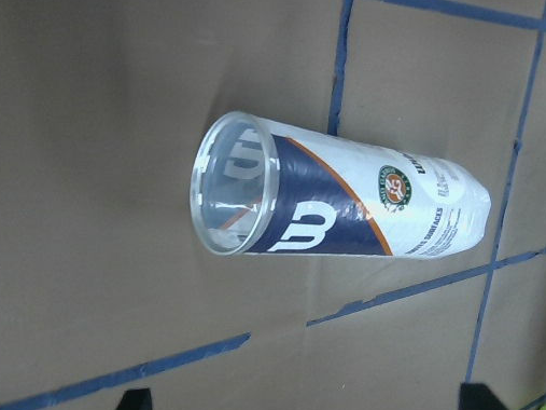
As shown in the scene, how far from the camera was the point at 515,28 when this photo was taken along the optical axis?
44.3 centimetres

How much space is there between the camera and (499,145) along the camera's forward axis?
0.48 metres

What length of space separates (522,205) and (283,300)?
1.025 feet

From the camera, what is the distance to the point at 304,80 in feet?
1.07

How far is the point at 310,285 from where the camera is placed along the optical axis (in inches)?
14.91

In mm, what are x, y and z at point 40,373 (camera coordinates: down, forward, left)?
(94, 272, 129)

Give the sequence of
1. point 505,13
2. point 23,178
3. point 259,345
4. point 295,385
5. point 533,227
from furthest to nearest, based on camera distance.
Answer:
point 533,227 > point 505,13 > point 295,385 > point 259,345 > point 23,178

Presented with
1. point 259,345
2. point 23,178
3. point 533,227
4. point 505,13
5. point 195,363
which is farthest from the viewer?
point 533,227

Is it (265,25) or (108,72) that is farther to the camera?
(265,25)

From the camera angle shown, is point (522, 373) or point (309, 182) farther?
point (522, 373)

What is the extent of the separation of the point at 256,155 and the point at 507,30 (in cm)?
28.8

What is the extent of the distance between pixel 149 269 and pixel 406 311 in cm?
26.3

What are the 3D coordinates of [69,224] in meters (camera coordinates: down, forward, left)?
(0.011, 0.262, 0.108)

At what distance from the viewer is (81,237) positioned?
0.27 meters

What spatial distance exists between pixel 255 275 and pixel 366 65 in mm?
166

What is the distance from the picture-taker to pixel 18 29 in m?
0.23

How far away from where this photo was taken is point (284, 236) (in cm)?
26.2

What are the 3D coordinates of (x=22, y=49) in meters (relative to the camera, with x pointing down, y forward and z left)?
(-0.072, 0.230, 0.116)

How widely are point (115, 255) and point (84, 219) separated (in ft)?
0.09

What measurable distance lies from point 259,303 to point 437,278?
0.21 metres

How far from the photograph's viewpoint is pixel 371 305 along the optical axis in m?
0.43

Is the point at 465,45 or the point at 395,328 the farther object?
the point at 395,328

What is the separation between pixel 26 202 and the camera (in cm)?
24.7
